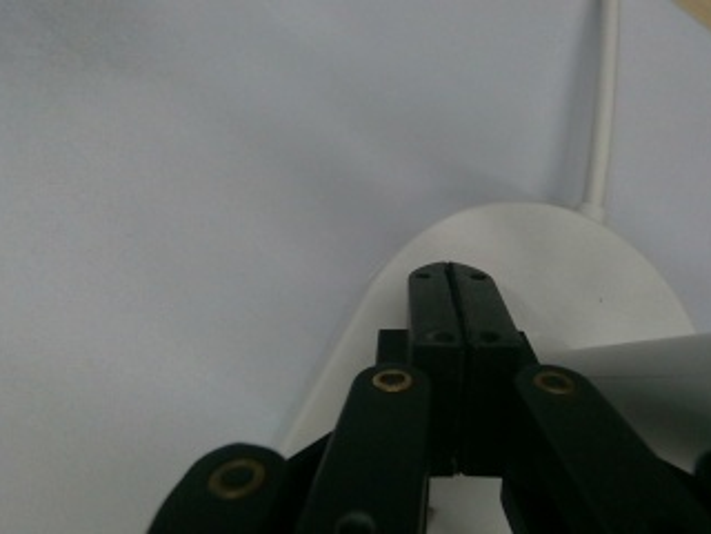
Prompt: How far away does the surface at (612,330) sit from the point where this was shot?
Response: 129 millimeters.

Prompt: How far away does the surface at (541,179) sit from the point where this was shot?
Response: 161 millimeters.

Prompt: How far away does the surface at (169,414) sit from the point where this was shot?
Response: 127 millimeters.

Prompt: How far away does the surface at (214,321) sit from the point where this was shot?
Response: 134 millimeters.

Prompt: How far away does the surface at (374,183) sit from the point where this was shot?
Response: 150 millimeters.

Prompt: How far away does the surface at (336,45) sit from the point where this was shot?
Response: 159 millimeters.

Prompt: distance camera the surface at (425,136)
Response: 157 millimeters.

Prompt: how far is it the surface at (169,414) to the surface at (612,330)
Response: 120 millimeters.

